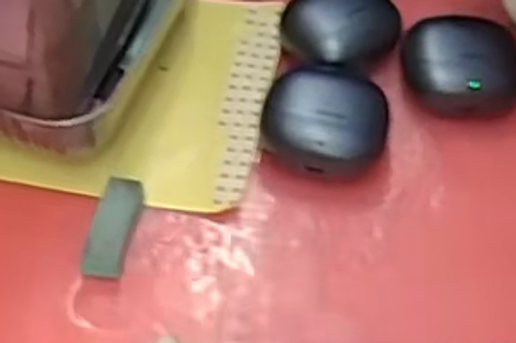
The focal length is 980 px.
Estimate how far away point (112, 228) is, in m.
0.392
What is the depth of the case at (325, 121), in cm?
43.8
